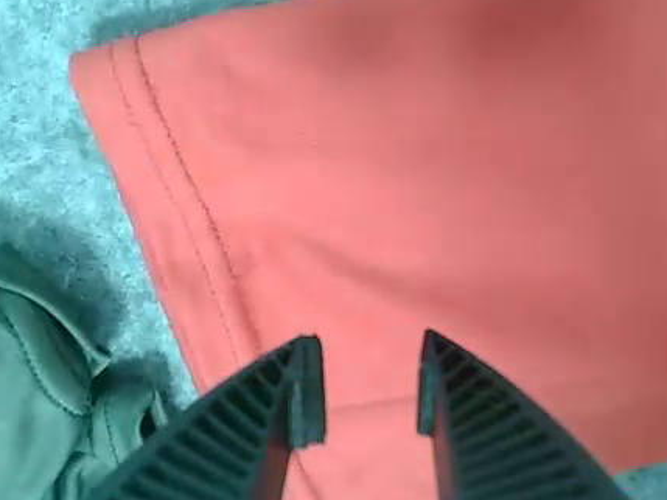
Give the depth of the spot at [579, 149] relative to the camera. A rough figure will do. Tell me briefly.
I'd estimate 18 cm.

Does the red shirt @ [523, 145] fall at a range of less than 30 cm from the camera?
yes

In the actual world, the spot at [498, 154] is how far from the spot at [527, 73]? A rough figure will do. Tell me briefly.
Best guess: 2 cm.

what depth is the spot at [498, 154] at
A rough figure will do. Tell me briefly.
Its depth is about 18 cm.

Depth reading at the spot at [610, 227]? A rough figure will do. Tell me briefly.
Its depth is about 19 cm.

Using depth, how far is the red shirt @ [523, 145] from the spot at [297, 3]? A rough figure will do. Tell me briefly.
It's about 7 cm.

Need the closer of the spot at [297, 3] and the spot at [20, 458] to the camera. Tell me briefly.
The spot at [297, 3] sits closer.

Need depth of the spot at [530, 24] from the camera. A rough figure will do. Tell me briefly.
Maybe 17 cm.

